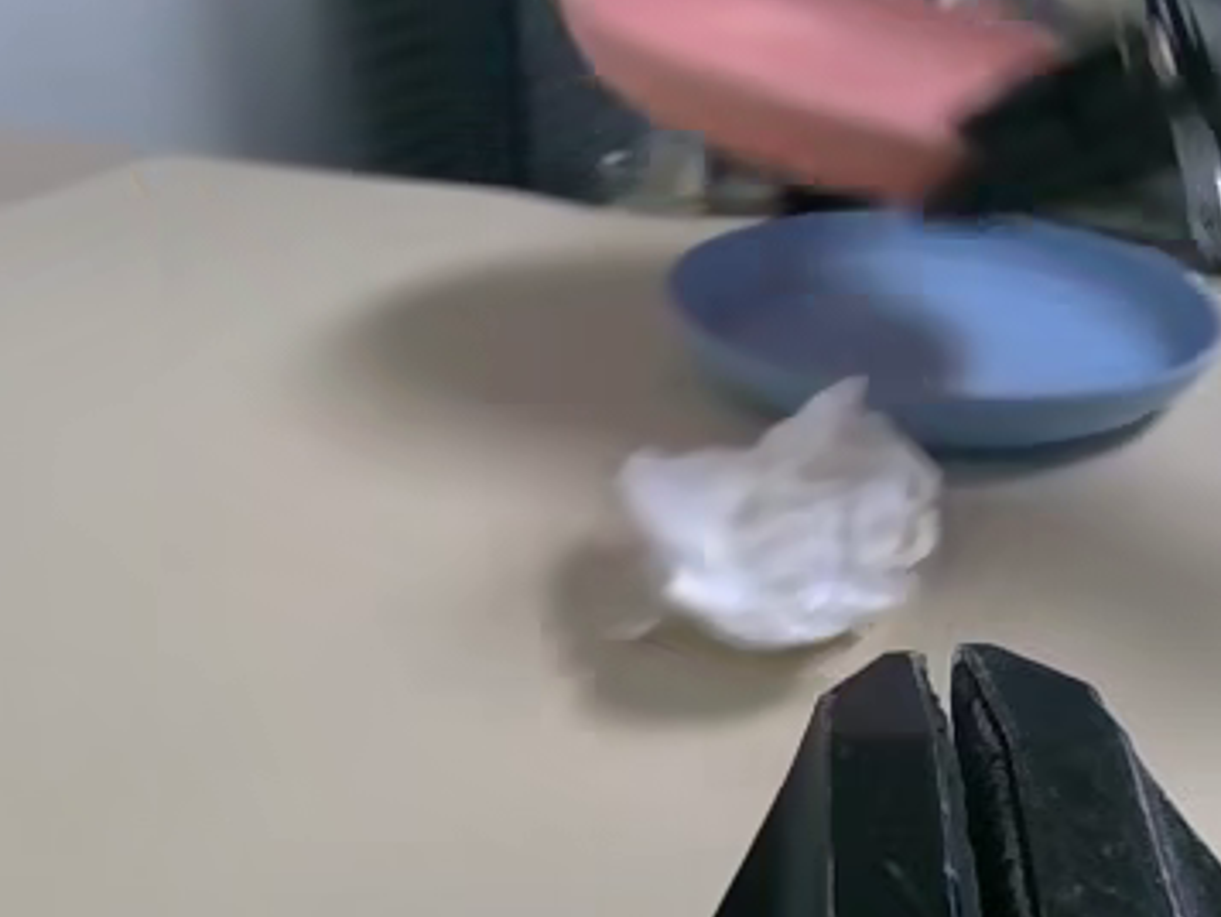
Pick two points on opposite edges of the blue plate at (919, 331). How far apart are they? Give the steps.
True span ≈ 17.3 cm
Edges: (683, 315), (1215, 351)
Span in pixels = √((1215 - 683)² + (351 - 315)²) = 533 px
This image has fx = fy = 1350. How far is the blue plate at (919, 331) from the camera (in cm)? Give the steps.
Depth = focal length × true span / span in pixels = 1350 × 17.3 / 533 = 43.8 cm
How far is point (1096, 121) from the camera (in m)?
0.327
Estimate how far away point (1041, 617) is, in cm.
33.1
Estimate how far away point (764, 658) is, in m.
0.311
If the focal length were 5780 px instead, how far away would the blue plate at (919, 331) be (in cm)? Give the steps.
Depth = focal length × true span / span in pixels = 5780 × 17.3 / 533 = 187.6 cm
